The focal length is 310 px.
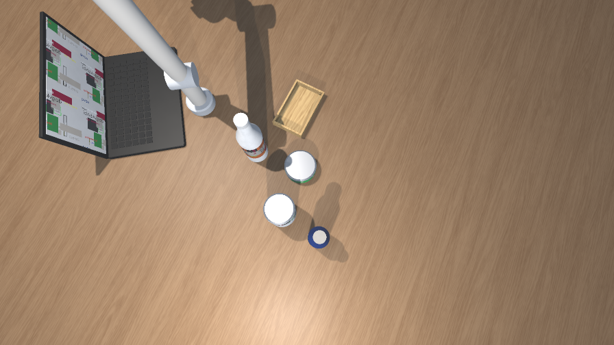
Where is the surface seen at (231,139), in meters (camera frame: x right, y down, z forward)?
(-0.211, -0.091, 0.865)

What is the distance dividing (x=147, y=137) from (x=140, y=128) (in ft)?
0.11

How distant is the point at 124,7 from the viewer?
1.514 feet

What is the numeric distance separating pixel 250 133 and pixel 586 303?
929 millimetres

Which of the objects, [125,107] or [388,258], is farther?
[125,107]

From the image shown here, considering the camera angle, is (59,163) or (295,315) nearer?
(295,315)

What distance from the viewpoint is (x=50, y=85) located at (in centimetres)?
70.0

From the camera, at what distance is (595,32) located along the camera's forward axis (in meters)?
0.95

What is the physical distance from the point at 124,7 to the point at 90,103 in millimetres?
462

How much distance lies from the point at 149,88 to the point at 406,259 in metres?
0.84

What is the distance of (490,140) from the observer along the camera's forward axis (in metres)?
0.87

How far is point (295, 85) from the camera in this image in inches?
34.73

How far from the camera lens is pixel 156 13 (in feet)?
3.12

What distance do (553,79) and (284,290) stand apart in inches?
38.47

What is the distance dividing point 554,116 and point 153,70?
1159 mm

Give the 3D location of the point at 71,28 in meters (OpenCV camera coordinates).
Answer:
(-0.710, -0.435, 0.938)

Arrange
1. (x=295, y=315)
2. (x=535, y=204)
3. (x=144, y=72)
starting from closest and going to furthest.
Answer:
(x=295, y=315) → (x=535, y=204) → (x=144, y=72)

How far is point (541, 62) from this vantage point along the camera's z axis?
927mm

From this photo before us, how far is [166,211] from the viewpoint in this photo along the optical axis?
821 millimetres

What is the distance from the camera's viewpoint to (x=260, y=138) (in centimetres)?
72.0

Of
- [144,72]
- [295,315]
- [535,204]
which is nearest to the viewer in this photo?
[295,315]

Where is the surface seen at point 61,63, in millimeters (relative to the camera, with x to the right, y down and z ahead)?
(-587, -261, 743)
